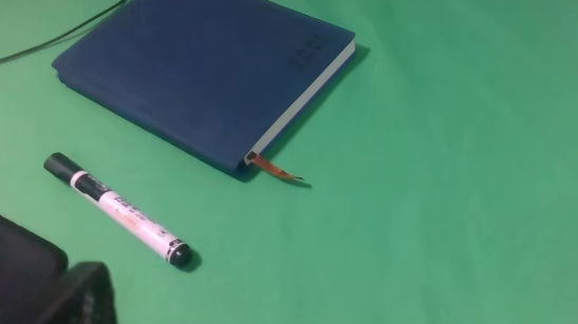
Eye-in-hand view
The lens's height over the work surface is 359 mm.
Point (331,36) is 19 mm above the work surface.
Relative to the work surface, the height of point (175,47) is 16 mm.
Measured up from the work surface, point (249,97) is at 17 mm.
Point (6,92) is 0 mm above the work surface.
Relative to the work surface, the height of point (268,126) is 17 mm.
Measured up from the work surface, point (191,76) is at 16 mm.
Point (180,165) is 0 mm above the work surface.
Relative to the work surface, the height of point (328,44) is 18 mm.
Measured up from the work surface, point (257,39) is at 17 mm.
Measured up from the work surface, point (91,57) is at 16 mm.
